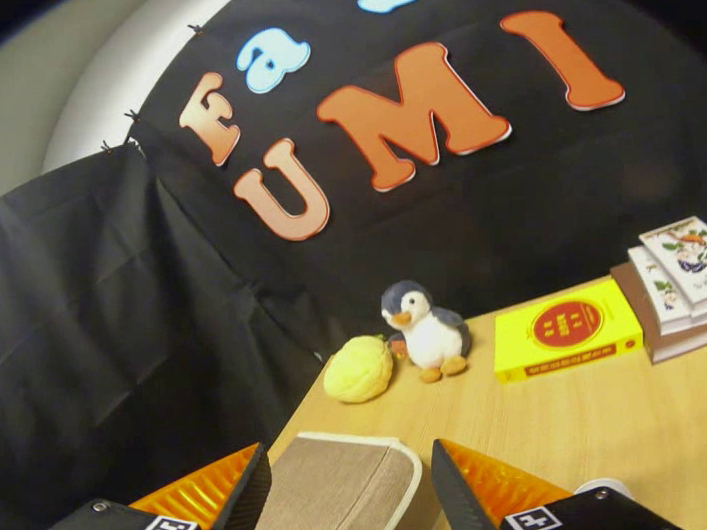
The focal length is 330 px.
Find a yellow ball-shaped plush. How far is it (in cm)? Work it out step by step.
Location: (358, 373)
Endpoints: (332, 358), (388, 380)
Apparent size = sqrt((388 - 332)**2 + (380 - 358)**2) = 60 px
Actual size ~ 13.5 cm
Depth = focal length * actual size / apparent size = 330 * 13.5 / 60 = 74.2 cm
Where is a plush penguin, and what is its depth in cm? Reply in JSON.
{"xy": [434, 333], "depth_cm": 61.7}
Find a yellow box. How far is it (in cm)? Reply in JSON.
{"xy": [576, 328], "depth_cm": 46.1}
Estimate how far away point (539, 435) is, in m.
0.380
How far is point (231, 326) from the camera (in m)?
1.150
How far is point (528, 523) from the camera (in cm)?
6.3
